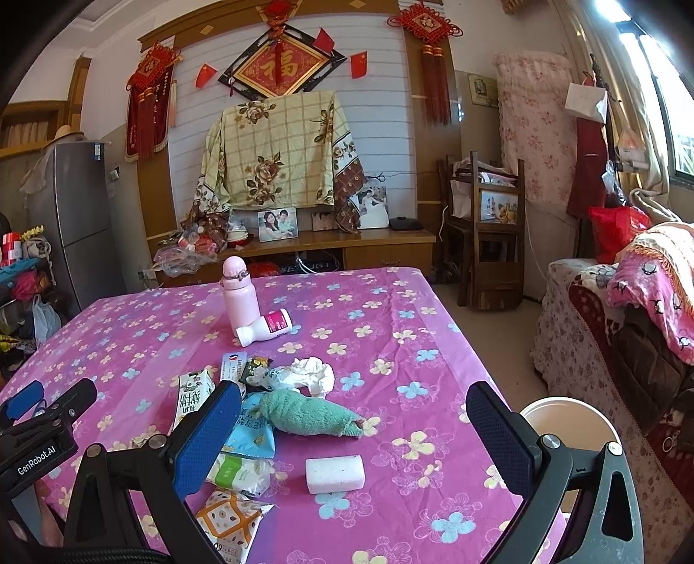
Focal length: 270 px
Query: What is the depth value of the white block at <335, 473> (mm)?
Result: 225 mm.
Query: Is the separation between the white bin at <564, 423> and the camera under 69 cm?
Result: Yes.
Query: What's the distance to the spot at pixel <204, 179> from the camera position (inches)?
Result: 52.9 in.
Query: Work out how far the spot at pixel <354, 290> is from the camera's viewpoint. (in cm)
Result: 72.3 cm.
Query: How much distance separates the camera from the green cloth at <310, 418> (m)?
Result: 0.277 m.
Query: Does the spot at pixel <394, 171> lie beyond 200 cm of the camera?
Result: No.
